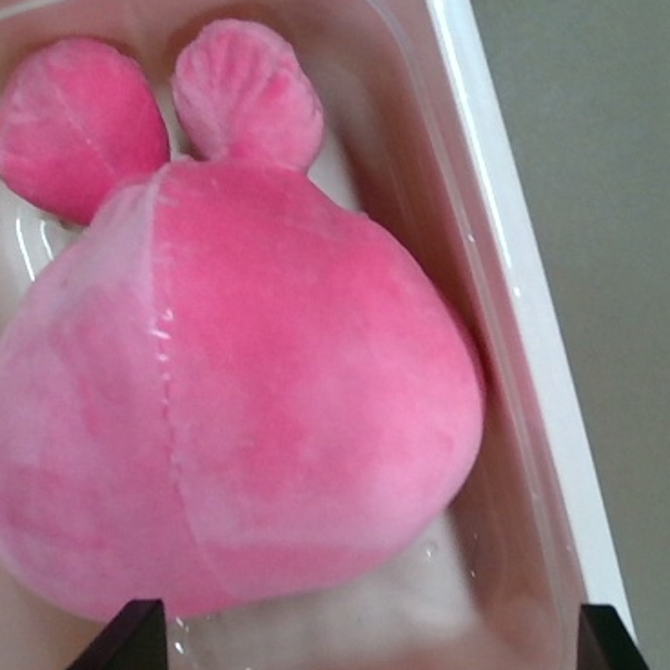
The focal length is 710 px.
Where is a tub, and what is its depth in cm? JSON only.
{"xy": [514, 307], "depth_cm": 20.1}
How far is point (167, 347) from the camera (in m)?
0.19
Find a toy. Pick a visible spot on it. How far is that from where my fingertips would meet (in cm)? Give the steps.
Where the fingertips would meet: pixel (379, 621), depth ≈ 16.4 cm
Toy: pixel (222, 418), depth ≈ 19.1 cm
Forward = object depth - fingertip depth = 19.1 - 16.4 = 2.7 cm
Right of the fingertips ≈ -4.4 cm
Down from the fingertips ≈ -4.5 cm
Distance = √(forward² + right² + down²) = √(2.7² + (-4.4)² + (-4.5)²) = 6.8 cm
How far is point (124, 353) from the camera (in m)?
0.19
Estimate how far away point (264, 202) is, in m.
0.22
